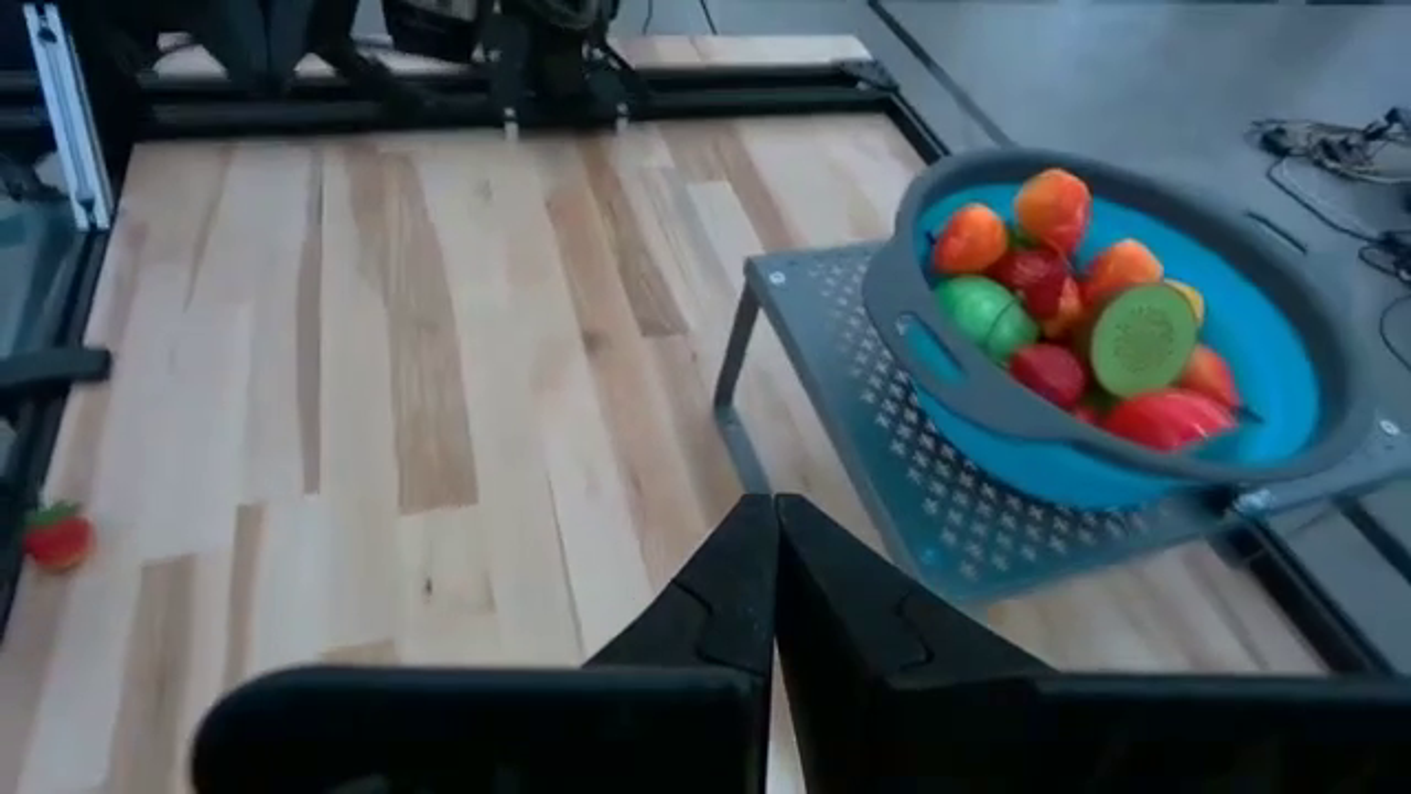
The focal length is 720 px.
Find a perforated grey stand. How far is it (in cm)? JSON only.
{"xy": [986, 543], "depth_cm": 31.0}
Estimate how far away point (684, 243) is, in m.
0.62
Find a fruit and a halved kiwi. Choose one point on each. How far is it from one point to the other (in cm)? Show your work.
Fruit: at (973, 243), depth ≈ 32.2 cm
Halved kiwi: at (1143, 327), depth ≈ 30.8 cm
Difference across the image ≈ 7.9 cm
Depth difference = 32.2 - 30.8 = 1.4 cm
Straight-line distance = √(difference across the image² + depth difference²) = √(7.9² + 1.4²) = 8.0 cm
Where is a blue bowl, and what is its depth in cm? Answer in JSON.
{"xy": [1271, 329], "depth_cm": 32.9}
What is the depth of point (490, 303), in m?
0.54
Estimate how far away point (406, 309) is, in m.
0.53
